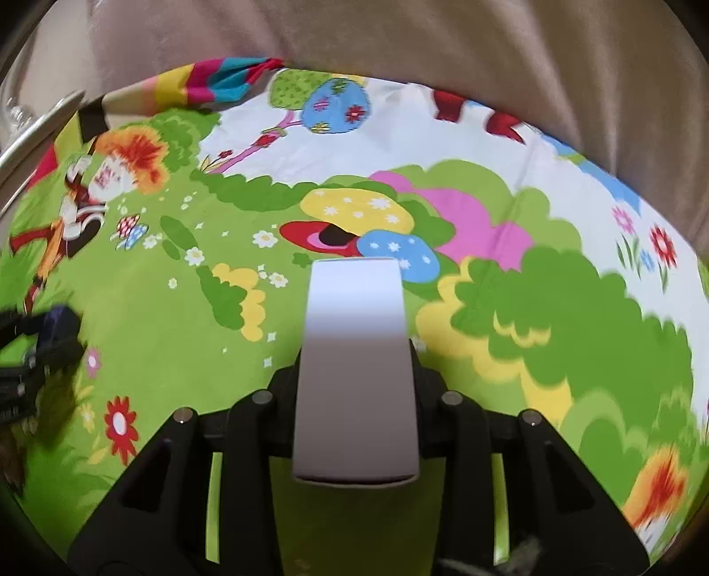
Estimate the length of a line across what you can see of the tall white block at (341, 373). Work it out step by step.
Actual span ≈ 3.6 cm
Edges: (298, 373), (413, 373)
Span in pixels = 413 - 298 = 115 px
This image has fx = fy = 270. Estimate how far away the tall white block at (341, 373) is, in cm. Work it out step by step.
Depth = focal length * actual span / span in pixels = 270 * 3.6 / 115 = 8.5 cm
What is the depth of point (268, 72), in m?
0.304
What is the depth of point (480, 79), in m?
0.188
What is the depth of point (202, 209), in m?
0.206
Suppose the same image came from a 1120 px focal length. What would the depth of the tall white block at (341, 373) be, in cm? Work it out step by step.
Depth = focal length * actual span / span in pixels = 1120 * 3.6 / 115 = 35.1 cm
